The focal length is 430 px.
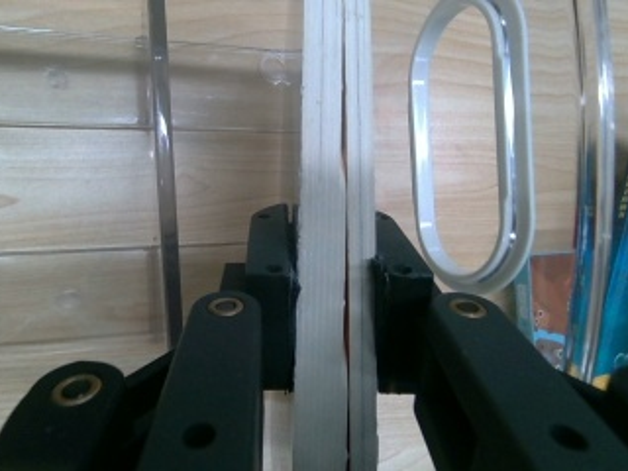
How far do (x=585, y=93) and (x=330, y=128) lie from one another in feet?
0.894

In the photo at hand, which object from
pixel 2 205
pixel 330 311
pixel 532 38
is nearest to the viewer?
pixel 330 311

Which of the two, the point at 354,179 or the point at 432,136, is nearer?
the point at 354,179

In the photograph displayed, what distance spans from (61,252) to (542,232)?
0.902 feet

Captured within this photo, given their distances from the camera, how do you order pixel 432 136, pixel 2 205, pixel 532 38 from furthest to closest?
pixel 532 38, pixel 432 136, pixel 2 205

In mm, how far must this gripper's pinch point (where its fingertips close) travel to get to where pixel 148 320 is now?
121

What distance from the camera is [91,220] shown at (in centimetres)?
18.7

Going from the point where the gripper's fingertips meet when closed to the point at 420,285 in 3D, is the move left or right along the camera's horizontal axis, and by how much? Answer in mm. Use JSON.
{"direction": "right", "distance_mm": 20}

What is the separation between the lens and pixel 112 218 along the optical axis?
190mm

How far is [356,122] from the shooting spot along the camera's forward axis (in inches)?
3.65

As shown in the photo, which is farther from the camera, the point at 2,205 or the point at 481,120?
the point at 481,120

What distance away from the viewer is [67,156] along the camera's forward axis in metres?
0.184

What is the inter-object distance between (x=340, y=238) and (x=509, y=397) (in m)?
0.042

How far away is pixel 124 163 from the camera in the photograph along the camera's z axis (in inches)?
7.57

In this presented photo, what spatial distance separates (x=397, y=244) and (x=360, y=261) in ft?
0.037

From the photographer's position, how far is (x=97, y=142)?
0.617ft

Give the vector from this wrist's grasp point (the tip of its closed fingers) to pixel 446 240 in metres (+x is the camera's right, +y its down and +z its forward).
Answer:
(0.076, 0.001, 0.143)

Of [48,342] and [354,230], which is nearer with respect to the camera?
[354,230]

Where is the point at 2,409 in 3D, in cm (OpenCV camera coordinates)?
(-13.6, 7.6, 17.4)

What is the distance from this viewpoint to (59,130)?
7.19 inches

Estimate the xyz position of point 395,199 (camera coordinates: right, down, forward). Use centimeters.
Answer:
(4.5, -2.0, 24.3)

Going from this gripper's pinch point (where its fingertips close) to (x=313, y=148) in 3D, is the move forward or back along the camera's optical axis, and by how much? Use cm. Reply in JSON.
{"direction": "back", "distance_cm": 2.3}

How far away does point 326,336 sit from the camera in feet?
0.272

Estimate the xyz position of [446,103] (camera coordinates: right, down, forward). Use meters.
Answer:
(0.076, -0.077, 0.255)

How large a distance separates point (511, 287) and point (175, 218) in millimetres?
202

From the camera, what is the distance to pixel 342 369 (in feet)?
0.270

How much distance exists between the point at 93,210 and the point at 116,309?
47 mm
